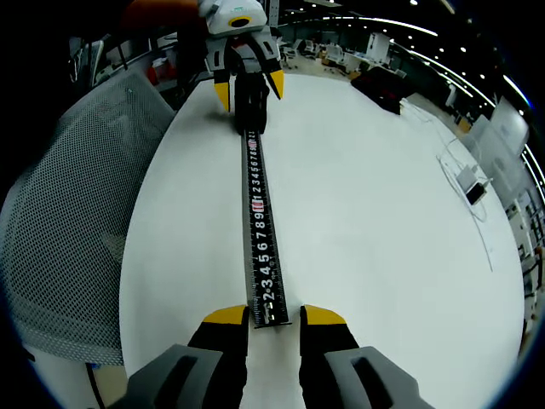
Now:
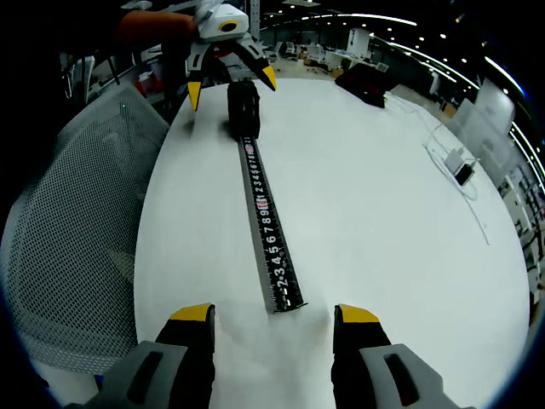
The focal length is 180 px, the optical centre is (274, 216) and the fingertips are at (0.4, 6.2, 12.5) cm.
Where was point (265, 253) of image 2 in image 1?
[253, 261]
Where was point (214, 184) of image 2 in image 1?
[211, 178]
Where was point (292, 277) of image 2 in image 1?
[280, 291]
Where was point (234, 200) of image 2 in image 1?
[230, 198]
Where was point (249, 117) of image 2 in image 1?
[255, 110]
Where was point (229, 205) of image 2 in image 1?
[224, 203]
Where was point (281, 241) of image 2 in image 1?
[273, 249]
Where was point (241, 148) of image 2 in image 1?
[244, 143]
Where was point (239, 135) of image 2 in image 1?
[243, 129]
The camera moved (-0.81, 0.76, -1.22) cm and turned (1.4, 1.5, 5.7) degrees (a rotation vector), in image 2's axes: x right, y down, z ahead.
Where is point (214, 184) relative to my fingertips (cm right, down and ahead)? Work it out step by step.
Match in image 1: (211, 178)
Lens distortion: too large to triangulate
Depth ≈ 21.1 cm
Right of the camera ≈ -7.4 cm
Down from the camera ≈ -4.0 cm
From the fingertips = (right, down, depth) − fingertips = (-7.4, -4.0, 21.1) − (0.4, 6.2, 12.5) = (-7.8, -10.2, 8.6) cm
Between the fingers? no
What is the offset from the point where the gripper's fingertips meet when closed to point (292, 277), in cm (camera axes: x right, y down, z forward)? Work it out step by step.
Match in image 1: (280, 291)
Lens distortion: too large to triangulate
Depth ≈ 14.3 cm
Right of the camera ≈ 1.5 cm
Down from the camera ≈ 5.0 cm
From the fingertips = (right, down, depth) − fingertips = (1.5, 5.0, 14.3) − (0.4, 6.2, 12.5) = (1.1, -1.2, 1.8) cm
Between the fingers? no
